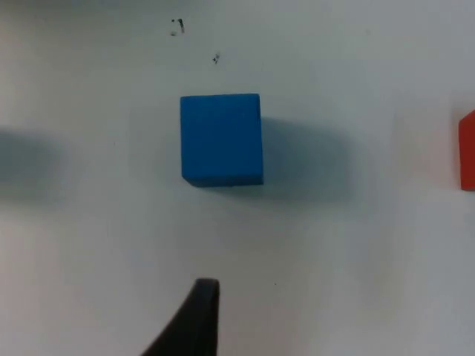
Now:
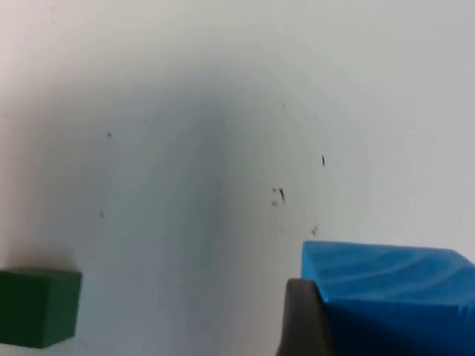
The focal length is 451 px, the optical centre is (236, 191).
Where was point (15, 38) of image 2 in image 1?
out of view
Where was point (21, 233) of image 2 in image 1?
out of view
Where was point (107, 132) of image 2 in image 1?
out of view
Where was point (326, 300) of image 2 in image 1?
on the gripper
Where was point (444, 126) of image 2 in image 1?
out of view
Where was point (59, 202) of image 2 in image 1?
out of view
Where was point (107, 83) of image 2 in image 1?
out of view
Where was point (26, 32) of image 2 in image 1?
out of view
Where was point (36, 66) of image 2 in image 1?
out of view
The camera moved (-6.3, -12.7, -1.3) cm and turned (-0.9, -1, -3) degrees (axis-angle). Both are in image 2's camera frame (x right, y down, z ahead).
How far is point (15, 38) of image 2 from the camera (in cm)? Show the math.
Match in image 1: out of view, so can't triangulate
Depth by eye ≈ 38.6 cm
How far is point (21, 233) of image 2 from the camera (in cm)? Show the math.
Match in image 1: out of view, so can't triangulate
Depth by eye ≈ 36.8 cm
